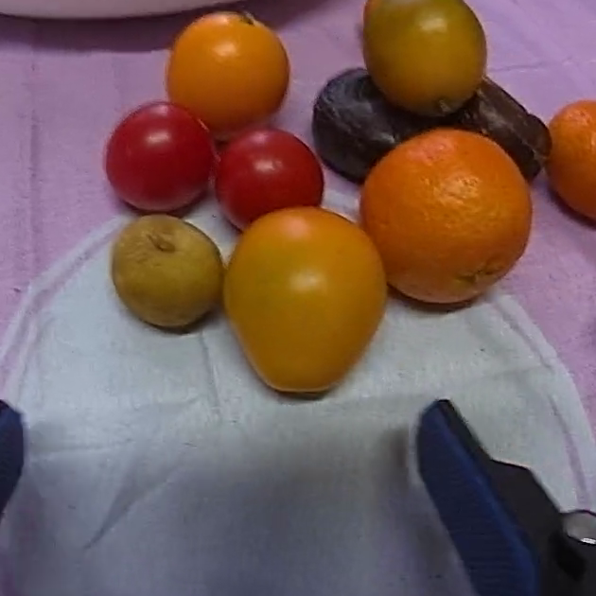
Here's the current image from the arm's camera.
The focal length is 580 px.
How wide is the yellow-orange tomato @ [303, 294] from the gripper's point of view? (Unit: inches)
1.4
Could you estimate how far the small tan fruit @ [166, 264] is from the camera? (Unit: inches)
5.1
